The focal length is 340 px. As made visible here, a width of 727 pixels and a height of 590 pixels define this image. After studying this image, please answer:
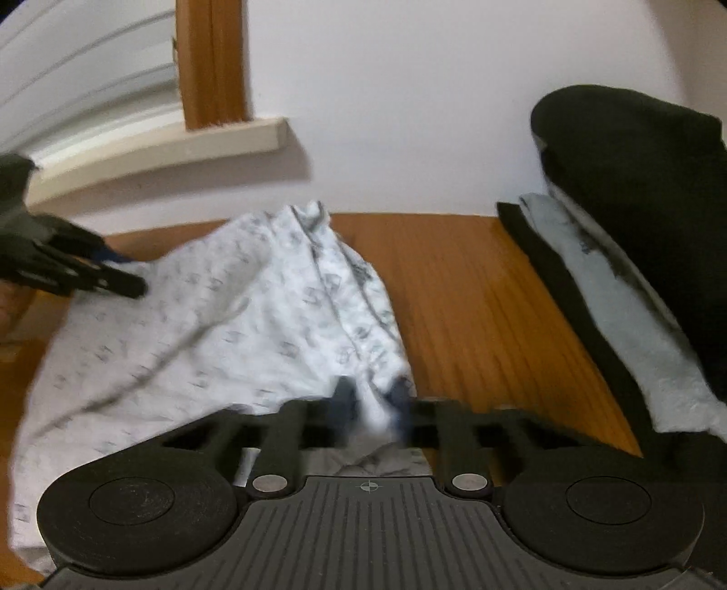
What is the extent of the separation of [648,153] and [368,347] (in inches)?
9.73

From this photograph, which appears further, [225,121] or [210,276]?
[225,121]

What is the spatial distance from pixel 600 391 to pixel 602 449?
6.36 inches

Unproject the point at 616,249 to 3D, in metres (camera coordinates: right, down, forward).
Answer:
(0.188, -0.045, 0.214)

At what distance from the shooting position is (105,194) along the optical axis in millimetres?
334

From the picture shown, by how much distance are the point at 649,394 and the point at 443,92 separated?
0.330 m

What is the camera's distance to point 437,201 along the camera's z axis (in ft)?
1.259

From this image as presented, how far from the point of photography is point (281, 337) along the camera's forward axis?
189 millimetres

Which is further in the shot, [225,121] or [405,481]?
[225,121]

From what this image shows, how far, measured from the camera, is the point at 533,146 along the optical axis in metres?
0.338

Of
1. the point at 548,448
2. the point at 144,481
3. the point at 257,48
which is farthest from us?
the point at 257,48

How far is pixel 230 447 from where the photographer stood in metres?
0.072

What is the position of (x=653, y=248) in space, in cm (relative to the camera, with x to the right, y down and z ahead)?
(17.2, -3.7, 15.6)

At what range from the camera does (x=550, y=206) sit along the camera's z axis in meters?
0.318

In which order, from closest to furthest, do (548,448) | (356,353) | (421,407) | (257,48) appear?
(548,448) → (421,407) → (356,353) → (257,48)

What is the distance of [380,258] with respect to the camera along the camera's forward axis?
0.979ft

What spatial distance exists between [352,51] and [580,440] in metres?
0.361

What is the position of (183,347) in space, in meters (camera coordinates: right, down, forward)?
(-0.125, 0.026, 0.201)

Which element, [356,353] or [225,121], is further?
[225,121]

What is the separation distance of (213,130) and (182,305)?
18.4cm

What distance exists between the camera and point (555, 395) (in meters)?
0.190

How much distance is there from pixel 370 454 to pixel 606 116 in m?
0.325

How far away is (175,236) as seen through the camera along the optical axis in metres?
0.323
